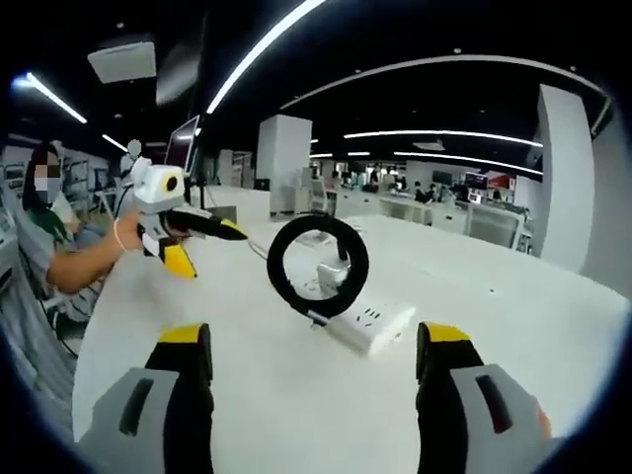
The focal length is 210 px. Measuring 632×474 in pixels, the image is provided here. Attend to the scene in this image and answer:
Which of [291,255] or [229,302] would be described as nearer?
[229,302]

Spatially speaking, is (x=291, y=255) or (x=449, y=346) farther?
(x=291, y=255)

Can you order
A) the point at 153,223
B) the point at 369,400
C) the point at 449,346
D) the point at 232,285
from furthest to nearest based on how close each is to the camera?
the point at 232,285
the point at 153,223
the point at 369,400
the point at 449,346

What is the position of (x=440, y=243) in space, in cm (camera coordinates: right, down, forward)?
(43.5, 2.5, 62.3)

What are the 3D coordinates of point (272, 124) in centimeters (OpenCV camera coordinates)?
(-98.7, -259.6, 430.0)

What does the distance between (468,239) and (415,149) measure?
4.76 meters

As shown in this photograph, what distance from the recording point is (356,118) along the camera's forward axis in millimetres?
4416

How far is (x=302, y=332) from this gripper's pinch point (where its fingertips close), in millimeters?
117

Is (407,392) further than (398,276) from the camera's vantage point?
No

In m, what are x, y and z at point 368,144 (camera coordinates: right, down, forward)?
(1.377, -2.319, 4.796)

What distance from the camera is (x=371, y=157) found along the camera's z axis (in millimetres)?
4889

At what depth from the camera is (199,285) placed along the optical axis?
0.29 m

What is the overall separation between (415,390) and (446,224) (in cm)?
219.9

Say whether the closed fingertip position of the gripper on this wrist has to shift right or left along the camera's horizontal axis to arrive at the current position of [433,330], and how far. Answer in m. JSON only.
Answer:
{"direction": "right", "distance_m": 0.051}

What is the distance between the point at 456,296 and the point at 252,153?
5.75m

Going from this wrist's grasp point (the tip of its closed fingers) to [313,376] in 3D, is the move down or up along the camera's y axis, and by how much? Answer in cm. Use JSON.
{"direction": "down", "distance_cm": 7.5}

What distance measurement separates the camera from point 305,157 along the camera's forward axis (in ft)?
15.43

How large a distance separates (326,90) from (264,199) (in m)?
2.67

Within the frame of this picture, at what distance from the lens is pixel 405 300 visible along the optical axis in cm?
29.3

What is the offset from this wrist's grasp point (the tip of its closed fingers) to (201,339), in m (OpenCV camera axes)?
(-0.067, -0.005, -0.045)

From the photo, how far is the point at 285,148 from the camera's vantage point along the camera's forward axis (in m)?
4.42

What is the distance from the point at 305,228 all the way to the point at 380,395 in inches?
6.74

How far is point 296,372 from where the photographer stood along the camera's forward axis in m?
0.17

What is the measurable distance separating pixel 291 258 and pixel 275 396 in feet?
1.12

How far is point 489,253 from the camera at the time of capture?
53.8 centimetres

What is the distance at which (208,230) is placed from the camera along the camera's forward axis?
0.30m

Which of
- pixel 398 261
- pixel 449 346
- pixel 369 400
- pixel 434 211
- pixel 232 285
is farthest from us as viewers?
pixel 434 211
